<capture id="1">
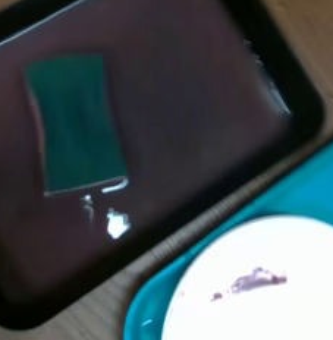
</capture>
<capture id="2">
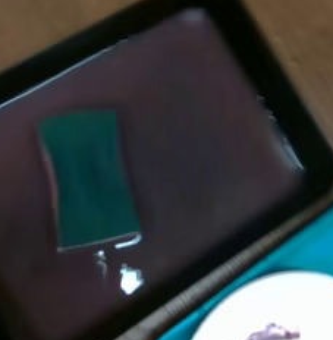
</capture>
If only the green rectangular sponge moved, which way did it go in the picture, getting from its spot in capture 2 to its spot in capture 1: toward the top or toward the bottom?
toward the top
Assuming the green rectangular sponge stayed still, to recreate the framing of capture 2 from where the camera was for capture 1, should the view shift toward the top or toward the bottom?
toward the top
